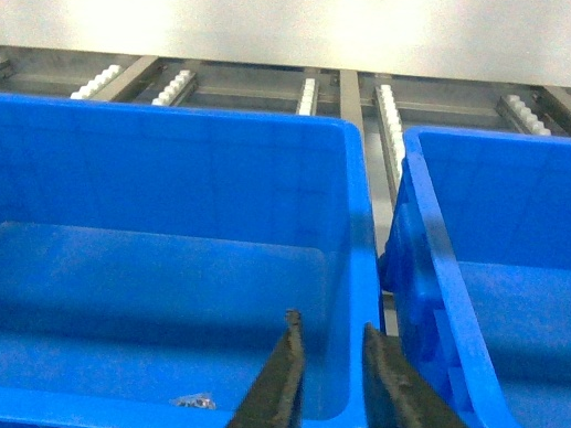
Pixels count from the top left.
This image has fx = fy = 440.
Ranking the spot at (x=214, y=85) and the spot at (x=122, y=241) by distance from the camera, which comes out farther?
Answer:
spot at (x=214, y=85)
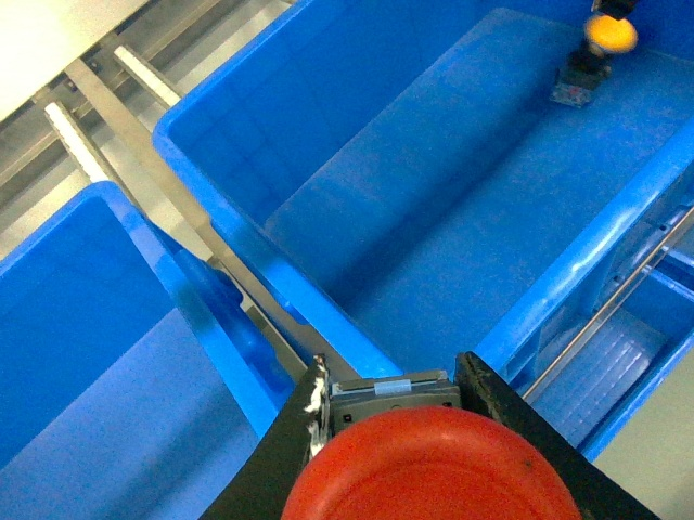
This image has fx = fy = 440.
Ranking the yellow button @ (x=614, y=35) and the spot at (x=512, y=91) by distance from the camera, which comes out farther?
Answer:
spot at (x=512, y=91)
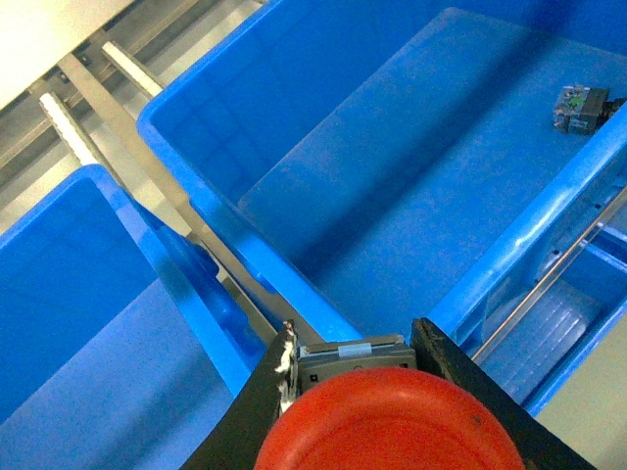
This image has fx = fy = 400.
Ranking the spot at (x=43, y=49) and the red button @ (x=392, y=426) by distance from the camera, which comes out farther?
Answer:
spot at (x=43, y=49)
